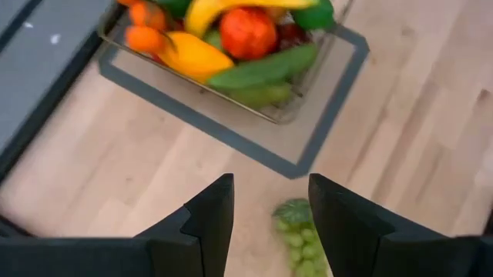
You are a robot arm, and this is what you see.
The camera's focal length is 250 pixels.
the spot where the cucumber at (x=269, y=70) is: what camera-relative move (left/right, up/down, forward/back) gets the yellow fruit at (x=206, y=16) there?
right 0.087 m, down 0.078 m, back 0.010 m
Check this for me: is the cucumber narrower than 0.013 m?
no
